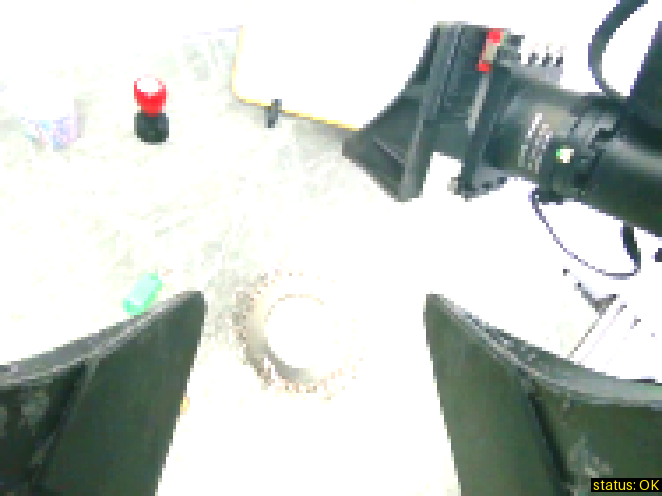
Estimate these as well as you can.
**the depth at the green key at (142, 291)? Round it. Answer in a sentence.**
It's roughly 42 centimetres from the lens.

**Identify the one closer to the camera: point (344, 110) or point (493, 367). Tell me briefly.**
Looks like point (493, 367).

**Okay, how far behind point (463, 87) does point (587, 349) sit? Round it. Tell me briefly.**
By about 36 centimetres.

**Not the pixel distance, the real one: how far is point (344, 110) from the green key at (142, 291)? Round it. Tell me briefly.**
approx 38 centimetres

